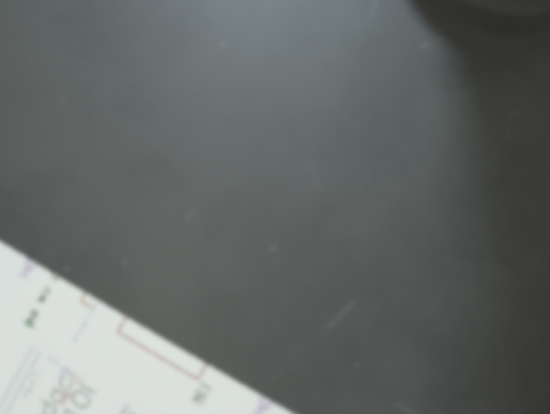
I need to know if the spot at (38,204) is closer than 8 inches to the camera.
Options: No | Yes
No
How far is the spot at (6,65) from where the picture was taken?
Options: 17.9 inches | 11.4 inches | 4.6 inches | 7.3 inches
11.4 inches
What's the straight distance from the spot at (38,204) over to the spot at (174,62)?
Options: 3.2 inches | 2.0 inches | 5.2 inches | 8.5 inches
3.2 inches
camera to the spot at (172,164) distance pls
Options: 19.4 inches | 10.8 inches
10.8 inches
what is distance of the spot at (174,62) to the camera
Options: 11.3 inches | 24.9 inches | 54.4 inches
11.3 inches
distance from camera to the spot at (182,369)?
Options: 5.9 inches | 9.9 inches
9.9 inches
